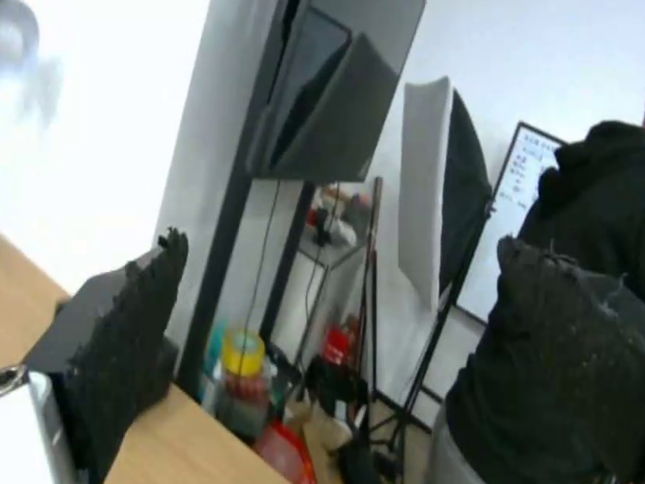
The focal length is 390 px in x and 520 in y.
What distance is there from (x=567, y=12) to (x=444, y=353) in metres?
1.732

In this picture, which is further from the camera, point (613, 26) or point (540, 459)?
point (613, 26)

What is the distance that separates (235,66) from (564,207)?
73.1cm

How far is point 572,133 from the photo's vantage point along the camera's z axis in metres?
2.332

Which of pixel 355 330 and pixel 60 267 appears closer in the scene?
pixel 60 267

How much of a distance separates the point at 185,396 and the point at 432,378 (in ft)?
6.873

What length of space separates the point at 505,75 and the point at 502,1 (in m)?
0.342

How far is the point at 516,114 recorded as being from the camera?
242.3cm

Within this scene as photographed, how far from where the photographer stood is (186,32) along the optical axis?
71.7 cm

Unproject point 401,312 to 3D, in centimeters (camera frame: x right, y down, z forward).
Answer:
(52.8, 35.6, 259.4)

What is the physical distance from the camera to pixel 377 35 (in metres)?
1.141

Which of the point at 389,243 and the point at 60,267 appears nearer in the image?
the point at 60,267

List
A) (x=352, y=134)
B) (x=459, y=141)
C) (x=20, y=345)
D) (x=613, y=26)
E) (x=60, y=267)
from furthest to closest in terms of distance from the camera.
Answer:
1. (x=613, y=26)
2. (x=459, y=141)
3. (x=352, y=134)
4. (x=60, y=267)
5. (x=20, y=345)

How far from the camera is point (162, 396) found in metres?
0.756

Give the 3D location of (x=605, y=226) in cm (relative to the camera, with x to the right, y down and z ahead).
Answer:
(51.3, -2.1, 69.8)

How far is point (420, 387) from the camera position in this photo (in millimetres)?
2509

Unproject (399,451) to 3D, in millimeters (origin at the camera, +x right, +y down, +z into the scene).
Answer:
(455, 928, 2269)

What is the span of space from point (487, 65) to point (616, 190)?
1979 mm

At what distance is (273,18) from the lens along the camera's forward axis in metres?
0.814

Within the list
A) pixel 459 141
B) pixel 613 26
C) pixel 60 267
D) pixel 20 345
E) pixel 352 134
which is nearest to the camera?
pixel 20 345

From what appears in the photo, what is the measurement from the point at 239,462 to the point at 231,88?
59.8cm

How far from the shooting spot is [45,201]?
0.847 m

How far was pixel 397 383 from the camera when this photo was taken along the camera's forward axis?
264.0 centimetres
